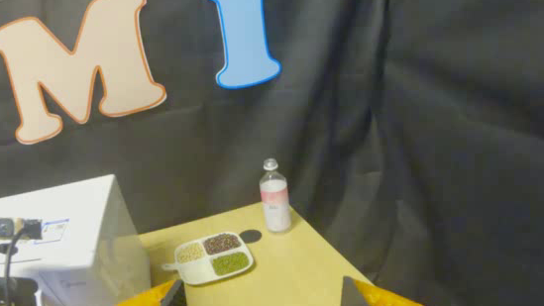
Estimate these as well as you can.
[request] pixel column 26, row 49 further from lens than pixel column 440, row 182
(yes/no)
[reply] No.
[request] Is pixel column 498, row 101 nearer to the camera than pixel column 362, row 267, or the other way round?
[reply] pixel column 498, row 101
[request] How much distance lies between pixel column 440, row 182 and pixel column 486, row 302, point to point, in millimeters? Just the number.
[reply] 443
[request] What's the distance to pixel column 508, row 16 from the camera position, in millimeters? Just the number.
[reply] 449
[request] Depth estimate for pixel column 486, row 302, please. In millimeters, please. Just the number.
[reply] 654
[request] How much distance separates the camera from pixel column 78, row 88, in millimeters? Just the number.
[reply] 563
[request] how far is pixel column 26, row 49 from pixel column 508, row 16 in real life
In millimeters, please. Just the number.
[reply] 1005
